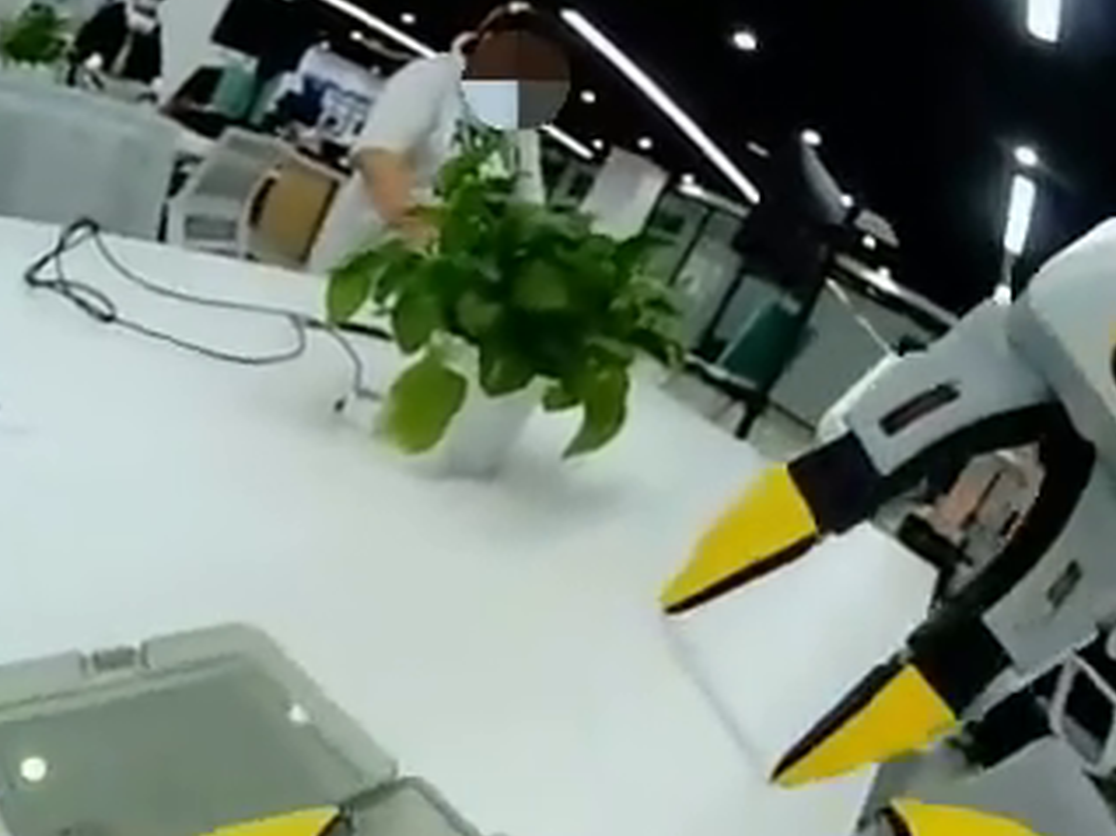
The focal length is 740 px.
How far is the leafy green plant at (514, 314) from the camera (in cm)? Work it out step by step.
Physical size ≈ 26.7 cm
Opposite edges: (391, 435), (597, 235)
Size in pixels = √((597 − 391)² + (435 − 235)²) = 287 px
Distance = focal length × physical size ÷ size in pixels = 740 × 26.7 ÷ 287 = 68.8 cm
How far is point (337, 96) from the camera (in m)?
4.655
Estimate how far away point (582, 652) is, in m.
0.531
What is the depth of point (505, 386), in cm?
67.5
